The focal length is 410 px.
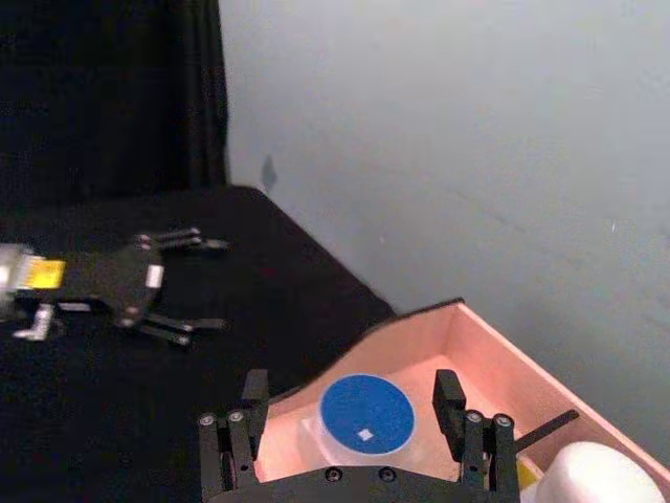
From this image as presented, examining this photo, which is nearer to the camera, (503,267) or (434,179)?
(503,267)

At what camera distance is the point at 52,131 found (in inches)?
30.07

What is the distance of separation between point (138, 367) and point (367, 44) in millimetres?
426

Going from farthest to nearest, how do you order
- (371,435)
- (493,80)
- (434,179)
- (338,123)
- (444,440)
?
(338,123)
(434,179)
(493,80)
(444,440)
(371,435)

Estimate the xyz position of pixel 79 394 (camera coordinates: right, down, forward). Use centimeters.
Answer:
(-23.6, 13.3, 38.0)

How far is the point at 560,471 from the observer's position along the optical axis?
0.495 ft

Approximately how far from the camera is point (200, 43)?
80.6 centimetres

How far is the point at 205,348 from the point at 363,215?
0.844 feet

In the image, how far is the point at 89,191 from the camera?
841mm

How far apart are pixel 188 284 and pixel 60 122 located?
48.3cm

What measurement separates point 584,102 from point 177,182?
83.3 centimetres

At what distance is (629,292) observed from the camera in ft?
0.953

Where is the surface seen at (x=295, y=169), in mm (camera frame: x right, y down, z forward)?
(-61, -137, 685)

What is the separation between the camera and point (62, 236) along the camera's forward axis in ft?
2.052

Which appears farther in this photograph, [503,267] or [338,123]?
[338,123]

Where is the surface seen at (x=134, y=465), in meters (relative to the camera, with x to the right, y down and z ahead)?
(-0.158, 0.171, 0.327)

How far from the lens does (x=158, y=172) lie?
89.7 cm

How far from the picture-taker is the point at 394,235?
504 millimetres

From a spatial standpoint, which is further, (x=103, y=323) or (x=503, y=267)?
(x=103, y=323)

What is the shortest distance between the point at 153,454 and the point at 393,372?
20.8cm

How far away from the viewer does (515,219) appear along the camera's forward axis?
356 mm

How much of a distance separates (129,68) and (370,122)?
554 millimetres

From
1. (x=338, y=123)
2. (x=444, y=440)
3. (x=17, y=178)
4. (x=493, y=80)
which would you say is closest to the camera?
(x=444, y=440)
